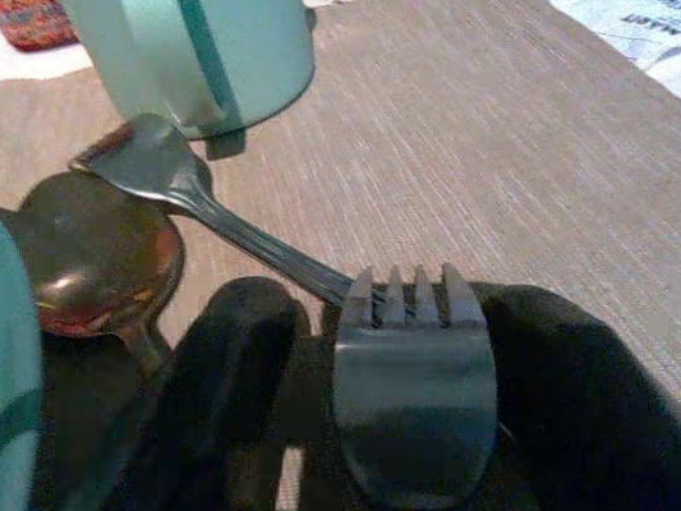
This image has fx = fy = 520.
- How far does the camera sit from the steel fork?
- 8.4 cm
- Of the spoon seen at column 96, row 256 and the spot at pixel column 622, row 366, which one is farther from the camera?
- the spoon seen at column 96, row 256
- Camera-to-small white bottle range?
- no small white bottle in view
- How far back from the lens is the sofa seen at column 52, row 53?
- not in the image
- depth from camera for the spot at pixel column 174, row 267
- 13.1 cm
